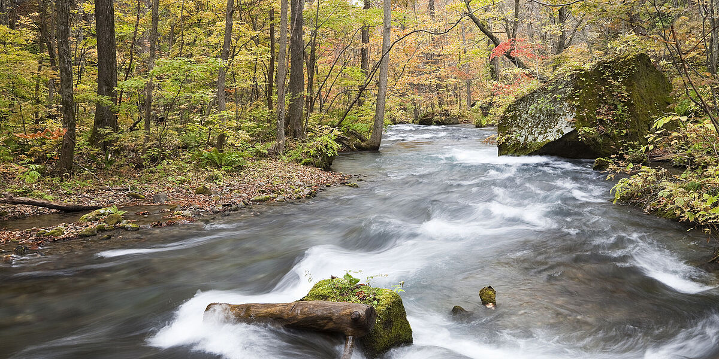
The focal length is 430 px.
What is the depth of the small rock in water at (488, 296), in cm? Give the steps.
Edge pixels: (489, 285), (489, 308)
Physical size ≈ 24.6 cm
Size in pixels = 308 - 285 = 23 px
Depth = focal length · physical size / size in pixels = 430 · 24.6 / 23 = 459.9 cm
